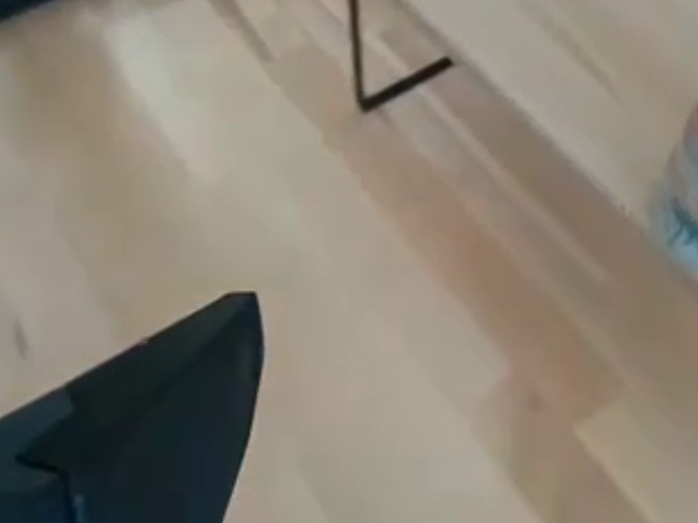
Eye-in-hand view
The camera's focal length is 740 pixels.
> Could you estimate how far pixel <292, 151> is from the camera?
It's about 55.2 cm away.
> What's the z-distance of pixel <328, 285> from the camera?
Close to 49.4 cm.
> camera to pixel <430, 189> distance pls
52.6 cm.
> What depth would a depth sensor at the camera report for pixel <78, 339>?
It's about 48.6 cm away.
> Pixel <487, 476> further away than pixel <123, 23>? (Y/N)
N
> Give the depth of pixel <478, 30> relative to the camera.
Estimated at 40.3 cm.
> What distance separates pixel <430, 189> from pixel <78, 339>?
Just about 24.9 cm.
